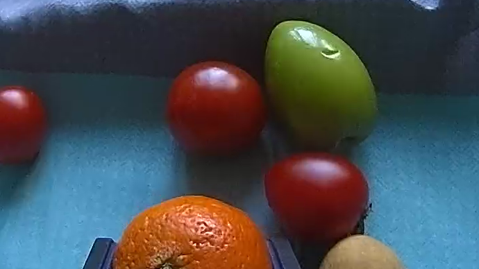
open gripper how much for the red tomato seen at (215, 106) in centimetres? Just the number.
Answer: 3.1
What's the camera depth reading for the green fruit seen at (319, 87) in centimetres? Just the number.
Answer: 12.2
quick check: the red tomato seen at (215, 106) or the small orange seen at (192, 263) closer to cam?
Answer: small orange
